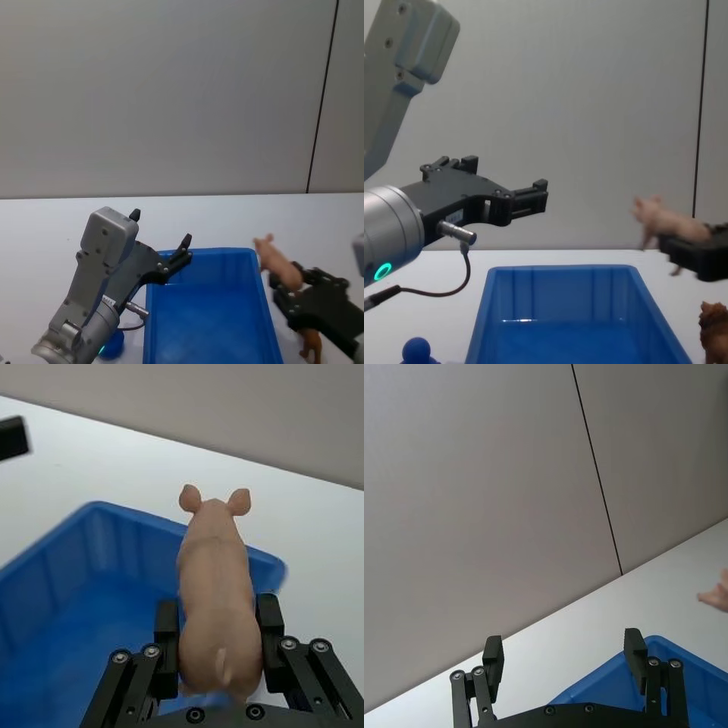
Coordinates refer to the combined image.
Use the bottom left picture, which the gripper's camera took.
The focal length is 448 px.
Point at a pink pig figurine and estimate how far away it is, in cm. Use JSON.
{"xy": [217, 583], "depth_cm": 15.5}
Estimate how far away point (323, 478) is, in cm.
56.5
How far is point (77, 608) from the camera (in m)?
0.364
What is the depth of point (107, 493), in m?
0.515
